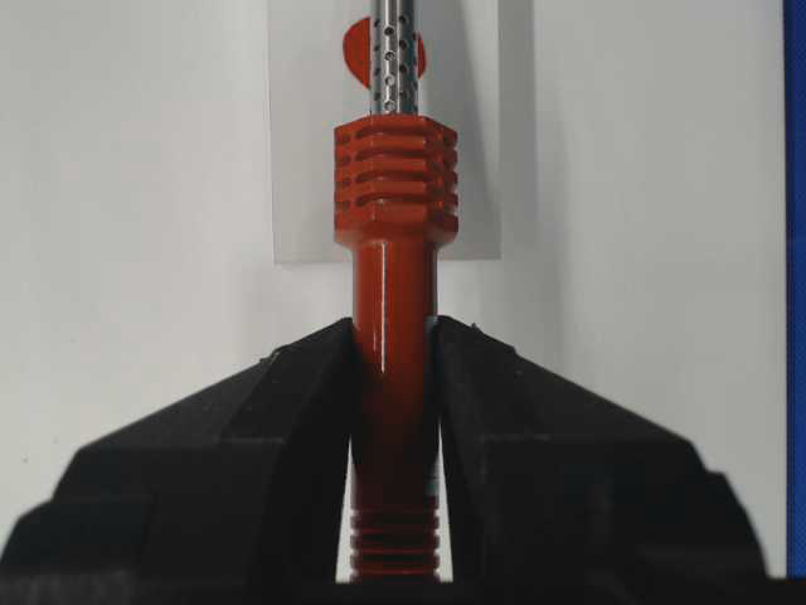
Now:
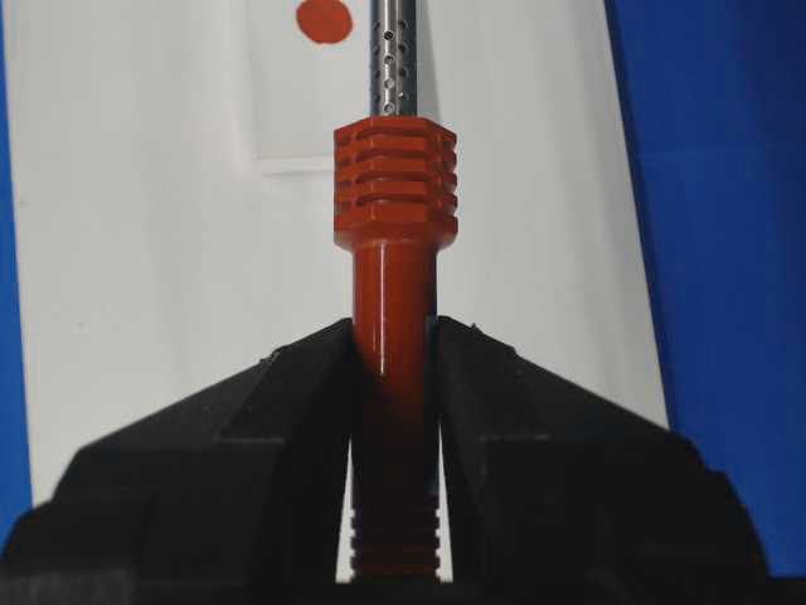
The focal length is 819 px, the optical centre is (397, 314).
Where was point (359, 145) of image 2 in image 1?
moved
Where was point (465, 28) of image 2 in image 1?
[581, 46]
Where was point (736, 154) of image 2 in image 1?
out of view
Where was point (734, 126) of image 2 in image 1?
out of view
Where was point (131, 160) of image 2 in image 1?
[97, 227]
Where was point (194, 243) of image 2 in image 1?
[182, 350]
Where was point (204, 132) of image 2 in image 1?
[201, 190]
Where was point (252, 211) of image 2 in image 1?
[264, 307]
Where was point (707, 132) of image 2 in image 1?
out of view
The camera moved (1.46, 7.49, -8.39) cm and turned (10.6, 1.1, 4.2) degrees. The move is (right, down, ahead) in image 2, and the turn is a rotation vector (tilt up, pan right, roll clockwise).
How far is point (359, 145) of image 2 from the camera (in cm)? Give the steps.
In image 1: it moved, so can't triangulate
Depth ≈ 15.3 cm
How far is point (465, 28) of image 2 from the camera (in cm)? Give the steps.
In image 1: (581, 46)
Lens distortion: small
Corrected for the turn = (581, 46) rotated by (-10.6, -1.1, -4.2) degrees = (543, 195)
Disparity in y = 195 - 28 = 167 px
Pixels from centre = 195 - 314 = -119 px
Depth = (focal length × move down - pixels from centre × move ahead) / disparity = (819 × 7.49 - (-119) × (-8.39)) / 167 = (6134.31 - 998.41) / 167 = 5135.9 / 167 = 30.8 cm
